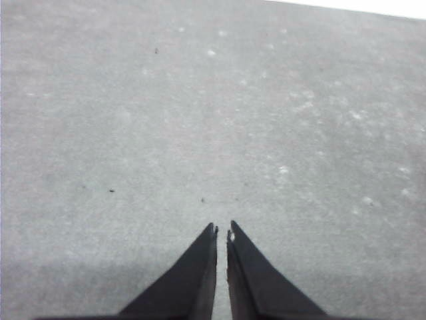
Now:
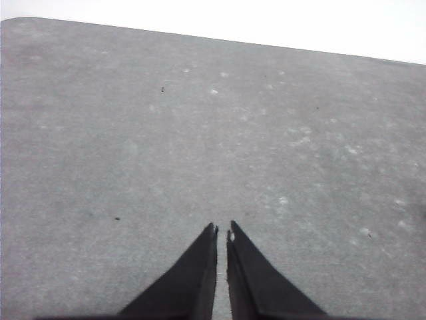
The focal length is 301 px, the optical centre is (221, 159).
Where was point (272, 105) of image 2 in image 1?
[273, 67]
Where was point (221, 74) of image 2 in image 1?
[219, 33]
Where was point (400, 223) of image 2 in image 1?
[403, 192]
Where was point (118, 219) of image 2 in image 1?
[112, 191]
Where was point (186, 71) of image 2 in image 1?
[181, 30]
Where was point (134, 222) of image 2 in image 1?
[129, 194]
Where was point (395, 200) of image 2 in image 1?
[400, 167]
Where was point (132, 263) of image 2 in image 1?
[128, 236]
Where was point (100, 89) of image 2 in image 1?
[90, 52]
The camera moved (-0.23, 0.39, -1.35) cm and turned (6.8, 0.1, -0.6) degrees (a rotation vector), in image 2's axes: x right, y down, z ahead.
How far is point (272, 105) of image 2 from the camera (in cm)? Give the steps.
In image 1: (273, 67)
Lens distortion: small
Corrected for the turn = (273, 67) rotated by (-6.8, -0.1, 0.6) degrees = (272, 105)
Parallax in x = 272 - 272 = 0 px, too small to triangulate
Depth ~ 45.9 cm
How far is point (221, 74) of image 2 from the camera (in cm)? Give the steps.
In image 1: (219, 33)
Lens distortion: small
Corrected for the turn = (219, 33) rotated by (-6.8, -0.1, 0.6) degrees = (220, 73)
Parallax in x = 220 - 221 = -1 px, too small to triangulate
Depth ~ 53.2 cm
